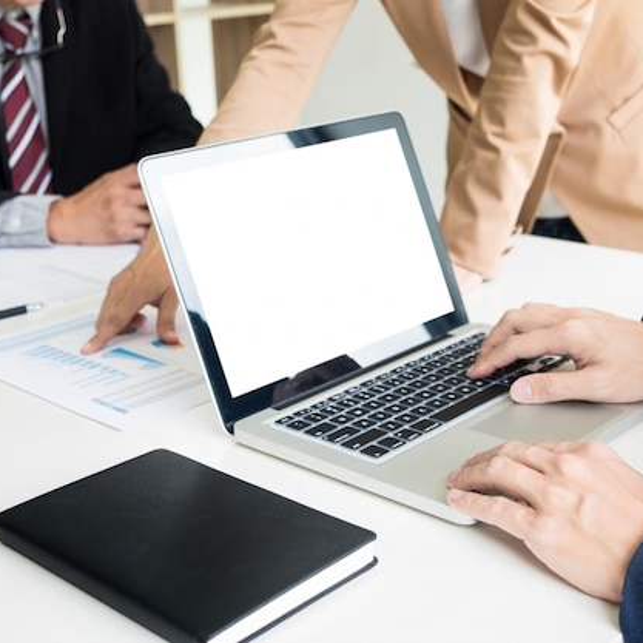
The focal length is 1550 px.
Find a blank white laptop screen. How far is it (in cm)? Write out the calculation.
Position in the image: (307, 253)
Opposite edges: (190, 265), (430, 241)
Size in pixels = √((430 − 190)² + (265 − 241)²) = 241 px
Actual size ≈ 22.1 cm
Distance = focal length × actual size ÷ size in pixels = 1550 × 22.1 ÷ 241 = 142.1 cm
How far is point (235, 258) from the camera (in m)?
1.361
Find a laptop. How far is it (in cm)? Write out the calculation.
Position in the image: (343, 312)
Opposite edges: (181, 150), (477, 451)
Size in pixels = √((477 − 181)² + (451 − 150)²) = 422 px
Actual size ≈ 37.6 cm
Distance = focal length × actual size ÷ size in pixels = 1550 × 37.6 ÷ 422 = 138.1 cm
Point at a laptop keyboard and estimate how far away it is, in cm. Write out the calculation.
Position in the image: (407, 401)
Opposite edges: (275, 423), (565, 358)
Size in pixels = √((565 − 275)² + (423 − 358)²) = 297 px
Actual size ≈ 25.8 cm
Distance = focal length × actual size ÷ size in pixels = 1550 × 25.8 ÷ 297 = 134.6 cm
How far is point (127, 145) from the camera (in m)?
2.460
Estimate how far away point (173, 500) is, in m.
1.194
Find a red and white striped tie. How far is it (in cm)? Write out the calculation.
Position in the image: (22, 116)
Opposite edges: (8, 19), (31, 193)
Size in pixels = √((31 − 8)² + (193 − 19)²) = 176 px
Actual size ≈ 26.0 cm
Distance = focal length × actual size ÷ size in pixels = 1550 × 26.0 ÷ 176 = 229.0 cm
